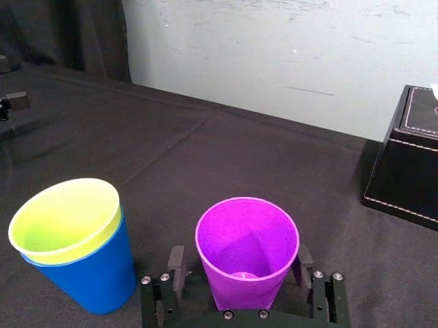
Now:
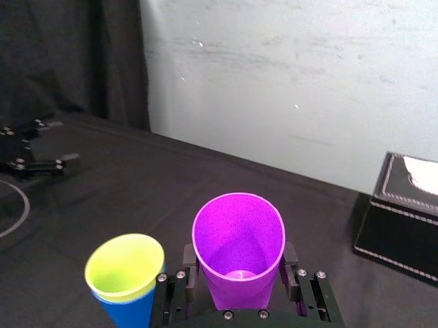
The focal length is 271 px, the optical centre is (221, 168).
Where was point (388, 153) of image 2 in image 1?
[407, 86]
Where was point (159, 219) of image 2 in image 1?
[133, 172]
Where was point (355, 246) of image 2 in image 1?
[365, 196]
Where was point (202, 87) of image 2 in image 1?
[188, 33]
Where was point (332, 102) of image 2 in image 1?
[335, 44]
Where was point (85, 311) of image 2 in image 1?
[37, 277]
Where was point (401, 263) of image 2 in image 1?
[421, 214]
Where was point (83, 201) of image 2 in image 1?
[45, 155]
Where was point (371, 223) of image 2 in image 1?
[387, 165]
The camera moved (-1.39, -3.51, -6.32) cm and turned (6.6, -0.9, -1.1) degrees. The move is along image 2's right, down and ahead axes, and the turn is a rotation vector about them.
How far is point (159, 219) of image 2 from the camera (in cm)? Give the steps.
In image 1: (133, 172)
Lens distortion: small
Without the rotation = (133, 172) rotated by (-6.6, 0.9, 1.1) degrees = (137, 202)
Parallax in x = 137 - 159 = -22 px
Pixels from centre = 137 - 221 = -84 px
Depth = (focal length × move right - pixels from centre × move ahead) / parallax = (271 × (-1.39) - (-84) × (-6.32)) / (-22) = (-376.69 - 530.88) / (-22) = -907.57 / (-22) = 41.3 cm
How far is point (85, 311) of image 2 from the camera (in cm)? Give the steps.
In image 1: (37, 277)
Lens distortion: small
Without the rotation = (37, 277) rotated by (-6.6, 0.9, 1.1) degrees = (31, 310)
Parallax in x = 31 - 85 = -54 px
Pixels from centre = 31 - 221 = -190 px
Depth = (focal length × move right - pixels from centre × move ahead) / parallax = (271 × (-1.39) - (-190) × (-6.32)) / (-54) = (-376.69 - 1200.8) / (-54) = -1577.49 / (-54) = 29.2 cm
